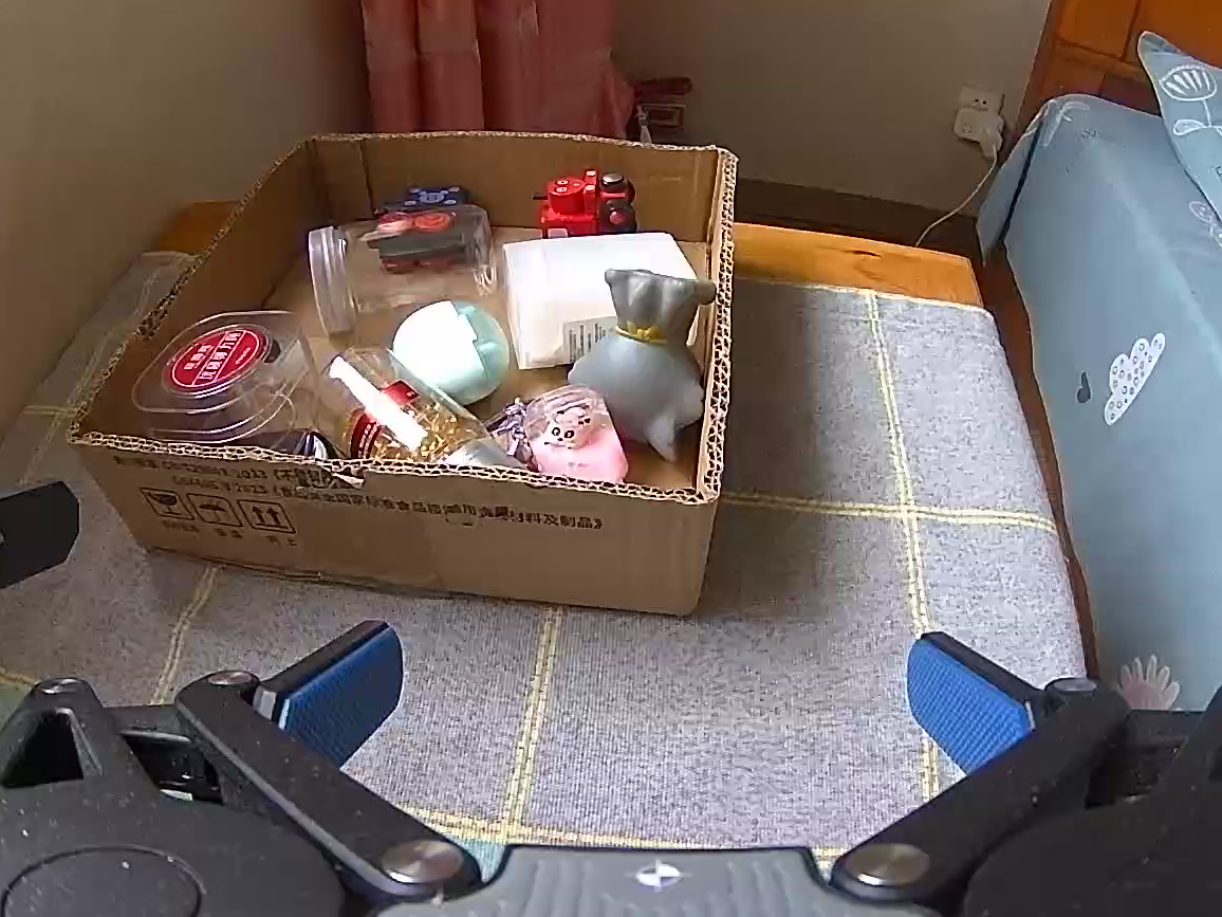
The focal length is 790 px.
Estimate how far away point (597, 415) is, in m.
0.30
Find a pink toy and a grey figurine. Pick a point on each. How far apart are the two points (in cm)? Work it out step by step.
Pink toy: at (569, 429), depth ≈ 30.3 cm
Grey figurine: at (640, 368), depth ≈ 31.1 cm
Gap across the image ≈ 3.6 cm
Depth gap = 31.1 - 30.3 = 0.8 cm
Total distance = √(gap across the image² + depth gap²) = √(3.6² + 0.8²) = 3.7 cm
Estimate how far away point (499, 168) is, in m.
0.43
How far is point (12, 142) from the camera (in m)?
0.31
